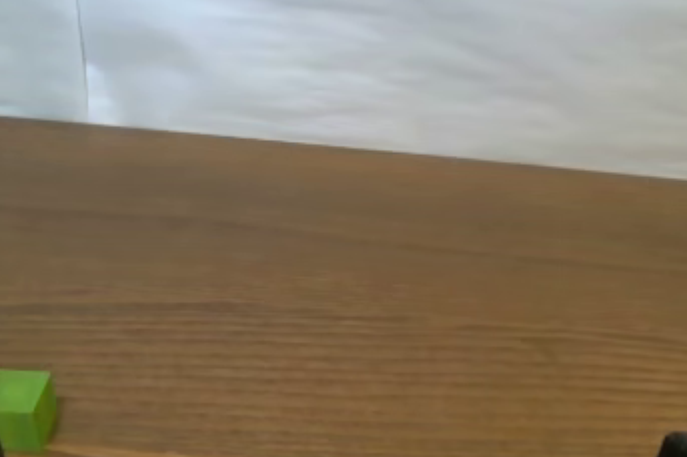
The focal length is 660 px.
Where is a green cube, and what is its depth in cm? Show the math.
Position in the image: (15, 409)
Endpoints: (15, 371), (15, 449)
Size in the image = 449 − 371 = 78 px
Actual size ≈ 3.6 cm
Distance from the camera = focal length × actual size / size in the image = 660 × 3.6 / 78 = 30.5 cm
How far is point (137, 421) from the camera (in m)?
0.328
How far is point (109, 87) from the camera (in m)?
0.614
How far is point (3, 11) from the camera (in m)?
0.578
